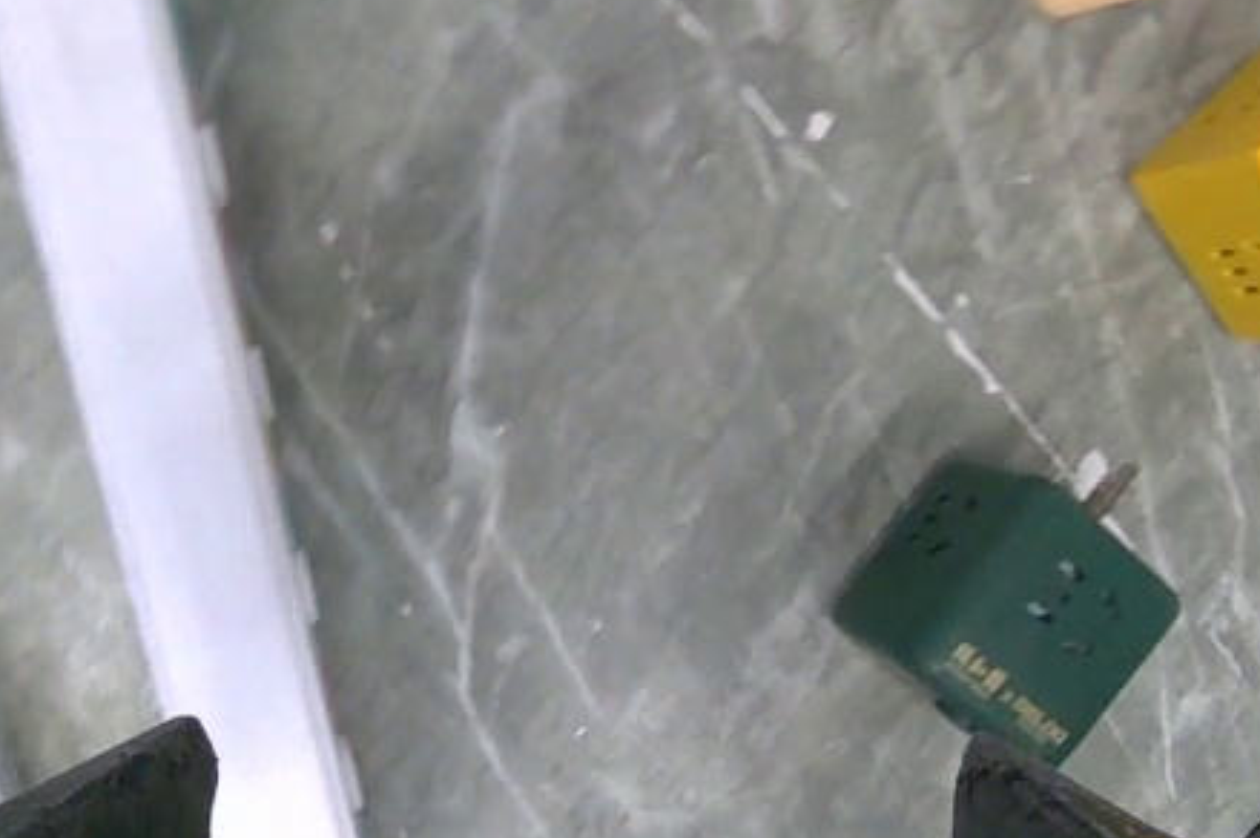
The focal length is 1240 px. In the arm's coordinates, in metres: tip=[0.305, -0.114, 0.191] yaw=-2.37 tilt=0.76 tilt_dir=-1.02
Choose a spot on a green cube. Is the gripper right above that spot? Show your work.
Green cube: at (1014, 609)
Where the gripper would land: (471, 568)
Error right in the picture ≈ 0.125 m
Error up in the picture ≈ -0.005 m
Picture right, in the arm's axes = (cos(yaw), sin(yaw)) = (cos(-2.37), sin(-2.37)) = (-0.717, -0.697)
Picture up, in the arm's axes = (-sin(yaw), cos(yaw)) = (0.697, -0.717)
Move = error right × picture right + error up × picture up = 0.125 × (-0.717, -0.697) + (-0.005) × (0.697, -0.717) = (-0.093, -0.084) m
New position = tip + move = (0.305, -0.114) + (-0.093, -0.084) = (0.212, -0.198) m
Length of the move = √((-0.093)² + (-0.084)²) = 0.125 m
Lined up (within 0.02 m)? 0.125 ≥ 0.02, so no
